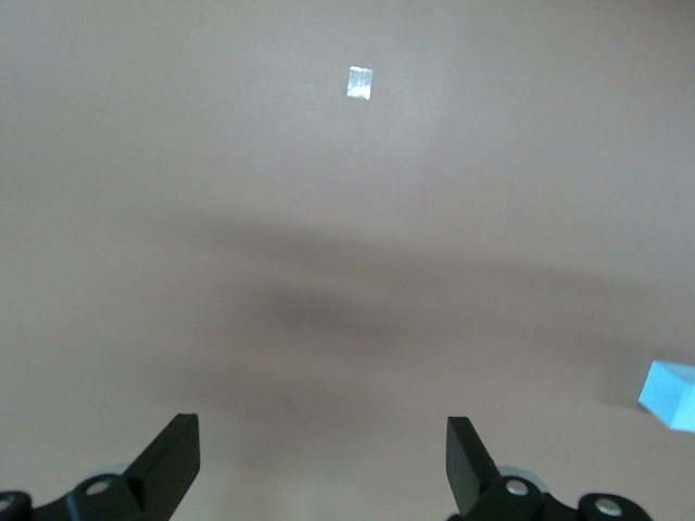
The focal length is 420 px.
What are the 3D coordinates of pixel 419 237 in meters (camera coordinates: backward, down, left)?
(-0.496, -0.033, -0.081)

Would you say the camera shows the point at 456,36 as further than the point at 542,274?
No

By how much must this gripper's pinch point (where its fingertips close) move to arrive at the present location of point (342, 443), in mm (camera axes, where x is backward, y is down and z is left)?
(-410, 182, 1)

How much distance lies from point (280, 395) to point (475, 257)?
12.02 inches

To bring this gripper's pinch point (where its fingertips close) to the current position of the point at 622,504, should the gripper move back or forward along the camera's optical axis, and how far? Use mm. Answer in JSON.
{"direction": "back", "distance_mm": 70}

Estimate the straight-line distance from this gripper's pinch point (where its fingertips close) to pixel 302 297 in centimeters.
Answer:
35.6

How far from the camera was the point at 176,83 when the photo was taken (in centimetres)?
44.6

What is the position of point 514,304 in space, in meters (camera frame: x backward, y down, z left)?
(-0.521, 0.049, -0.202)

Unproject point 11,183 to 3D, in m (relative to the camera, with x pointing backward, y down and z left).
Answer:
(-0.474, -0.092, 0.386)

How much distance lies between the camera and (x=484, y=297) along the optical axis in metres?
0.518

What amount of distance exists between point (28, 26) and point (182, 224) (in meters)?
0.246

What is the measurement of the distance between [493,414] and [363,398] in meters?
0.177

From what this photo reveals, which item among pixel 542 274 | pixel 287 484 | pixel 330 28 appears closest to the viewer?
pixel 330 28

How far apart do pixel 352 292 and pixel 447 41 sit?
29.5 centimetres

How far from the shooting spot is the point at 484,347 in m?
0.536

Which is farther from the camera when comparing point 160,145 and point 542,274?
point 542,274

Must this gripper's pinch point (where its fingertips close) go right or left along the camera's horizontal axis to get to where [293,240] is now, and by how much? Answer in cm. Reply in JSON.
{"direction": "left", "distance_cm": 5.7}

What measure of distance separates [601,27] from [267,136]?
368 millimetres

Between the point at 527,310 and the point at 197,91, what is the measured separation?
1.514 feet

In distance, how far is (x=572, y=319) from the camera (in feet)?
1.729

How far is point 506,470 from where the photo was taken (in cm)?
59.3

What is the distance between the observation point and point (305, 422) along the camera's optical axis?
1.855ft

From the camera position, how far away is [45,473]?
0.586 m

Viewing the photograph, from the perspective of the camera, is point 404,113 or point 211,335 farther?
point 211,335

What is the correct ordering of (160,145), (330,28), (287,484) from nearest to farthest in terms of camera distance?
1. (330,28)
2. (160,145)
3. (287,484)

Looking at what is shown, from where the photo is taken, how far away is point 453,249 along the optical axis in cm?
50.0

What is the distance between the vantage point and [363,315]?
52.3cm
